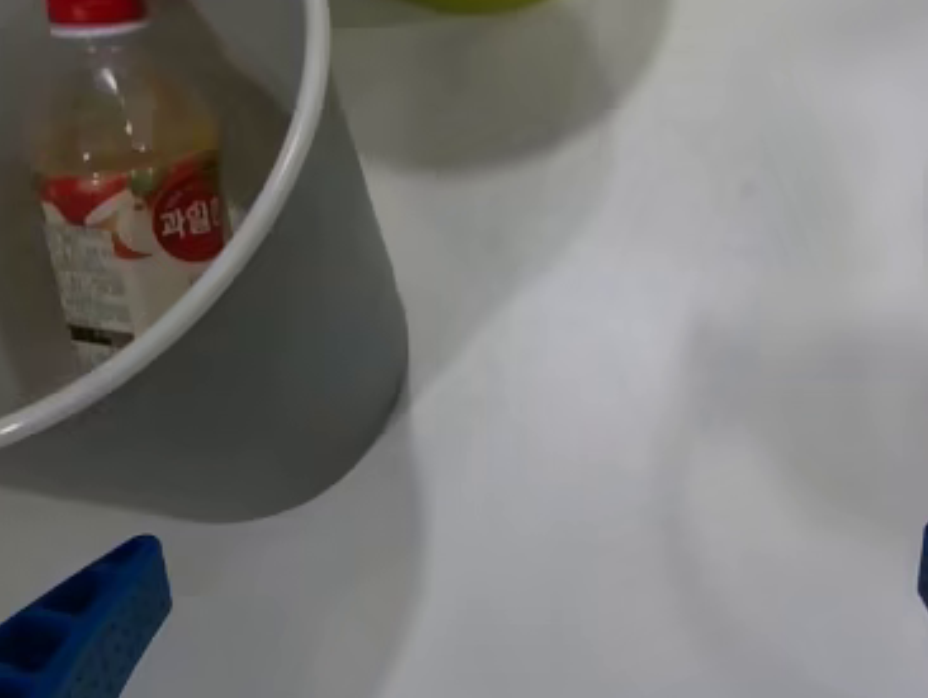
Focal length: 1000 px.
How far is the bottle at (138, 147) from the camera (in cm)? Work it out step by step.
Actual size ~ 6.3 cm
Edge pixels: (34, 172), (217, 129)
Size in pixels = sqrt((217 - 34)**2 + (172 - 129)**2) = 188 px
Depth = focal length * actual size / size in pixels = 1000 * 6.3 / 188 = 33.5 cm
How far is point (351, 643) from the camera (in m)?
0.416
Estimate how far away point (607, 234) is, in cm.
47.9
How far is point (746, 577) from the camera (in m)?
0.414
